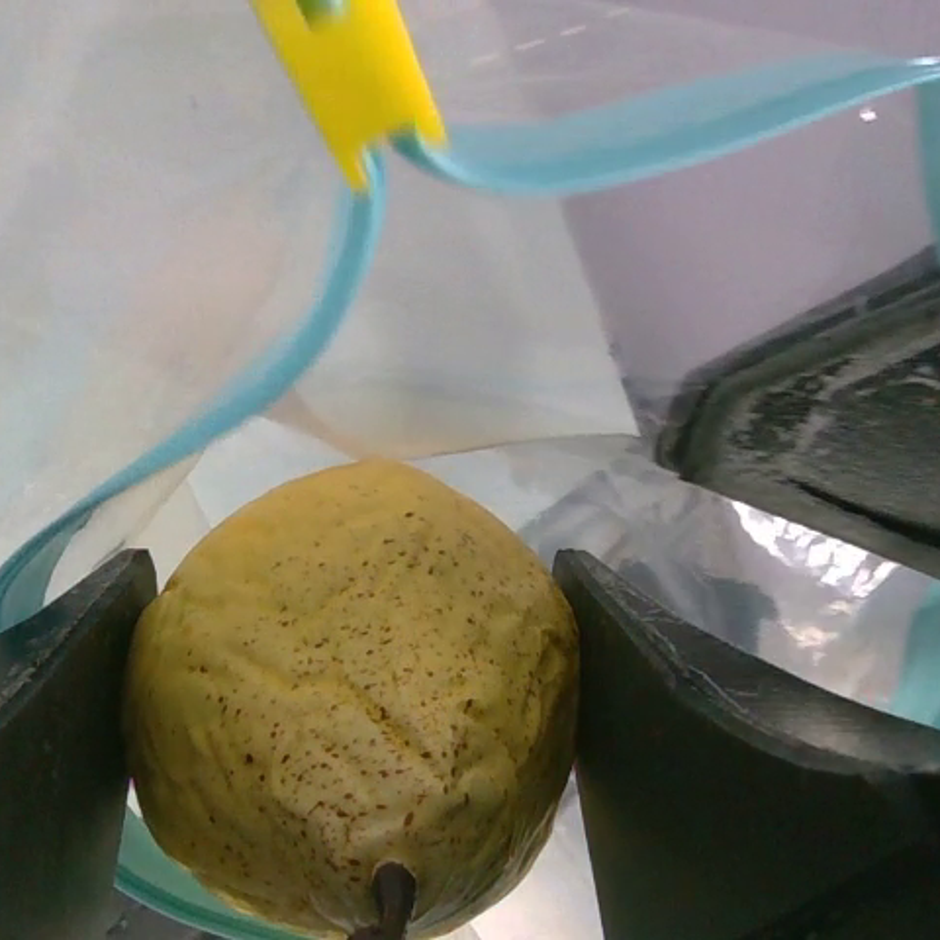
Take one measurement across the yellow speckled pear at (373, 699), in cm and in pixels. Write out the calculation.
Physical size ≈ 6.2 cm
Edge pixels: (126, 692), (574, 705)
Size in pixels = √((574 - 126)² + (705 - 692)²) = 448 px
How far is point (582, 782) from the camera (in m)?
0.139
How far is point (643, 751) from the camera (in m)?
0.105
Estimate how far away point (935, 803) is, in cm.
5.2
